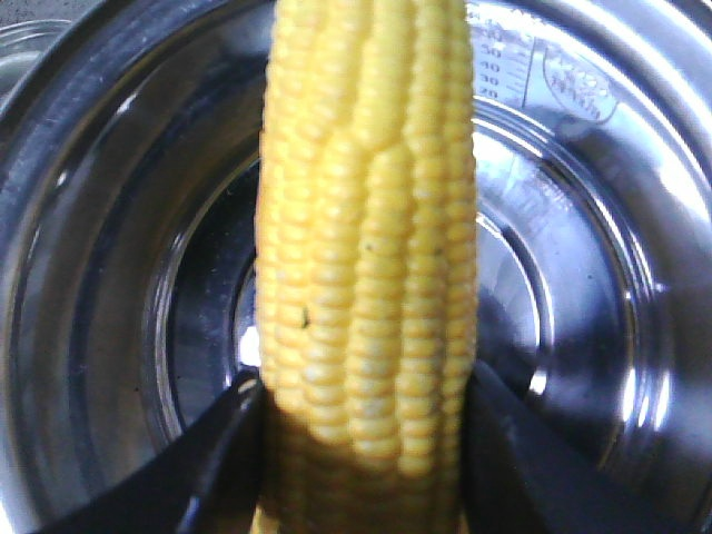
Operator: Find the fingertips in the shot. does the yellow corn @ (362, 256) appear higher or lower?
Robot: higher
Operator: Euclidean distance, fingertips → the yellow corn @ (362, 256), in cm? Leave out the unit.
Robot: 4.4
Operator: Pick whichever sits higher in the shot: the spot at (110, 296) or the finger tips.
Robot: the spot at (110, 296)
